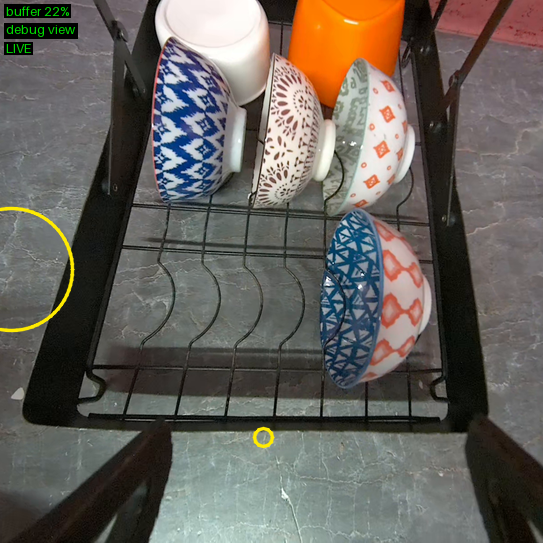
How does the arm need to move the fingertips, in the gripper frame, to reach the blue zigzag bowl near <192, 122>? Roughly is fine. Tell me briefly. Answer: 80 mm left, 74 mm up and 163 mm forward.
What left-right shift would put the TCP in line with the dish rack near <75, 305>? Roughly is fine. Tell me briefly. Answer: 158 mm left, more or less.
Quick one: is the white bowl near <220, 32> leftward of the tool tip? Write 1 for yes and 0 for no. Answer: 1
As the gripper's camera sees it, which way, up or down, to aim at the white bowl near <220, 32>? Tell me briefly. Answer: Go up.
